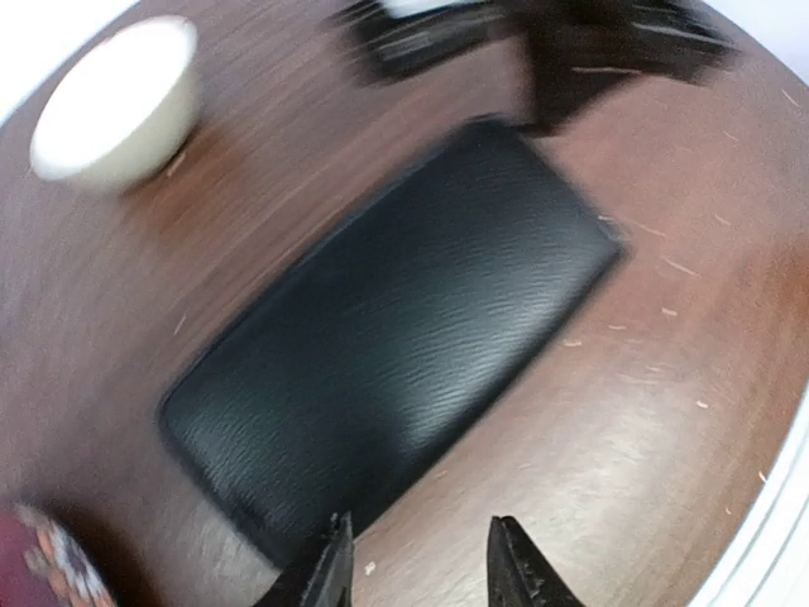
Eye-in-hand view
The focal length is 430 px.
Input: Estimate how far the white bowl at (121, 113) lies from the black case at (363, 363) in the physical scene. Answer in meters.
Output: About 0.262 m, straight-line.
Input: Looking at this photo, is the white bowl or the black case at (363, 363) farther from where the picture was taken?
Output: The white bowl is more distant.
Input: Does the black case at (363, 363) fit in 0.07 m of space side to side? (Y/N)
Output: N
